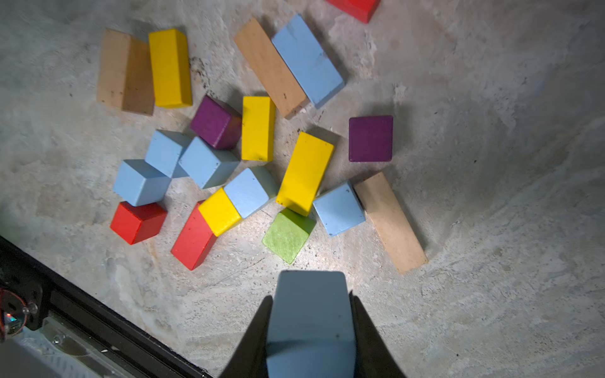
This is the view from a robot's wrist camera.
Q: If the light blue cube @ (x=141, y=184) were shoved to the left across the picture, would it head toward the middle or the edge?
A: The edge
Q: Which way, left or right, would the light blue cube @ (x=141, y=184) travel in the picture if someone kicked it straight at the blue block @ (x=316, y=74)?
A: Right
